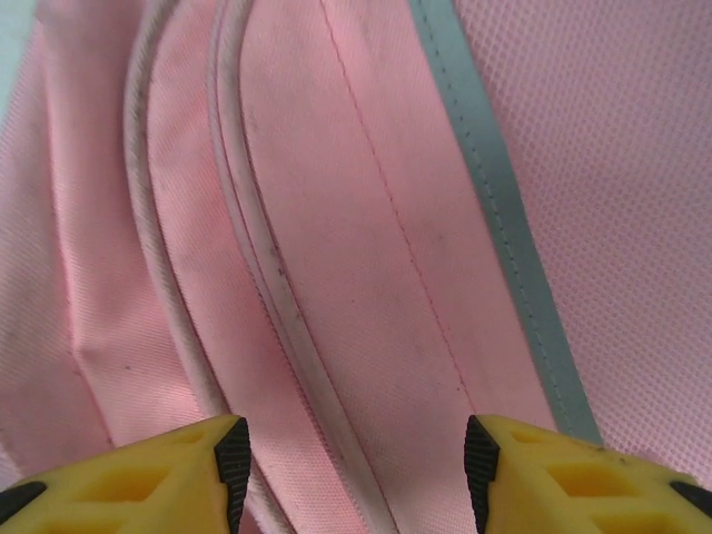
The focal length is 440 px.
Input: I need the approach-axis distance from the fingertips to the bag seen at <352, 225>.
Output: 1.1 in
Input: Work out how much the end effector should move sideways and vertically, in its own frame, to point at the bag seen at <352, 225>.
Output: left 0.1 in, then up 1.5 in
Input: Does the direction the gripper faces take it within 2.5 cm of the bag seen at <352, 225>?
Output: no
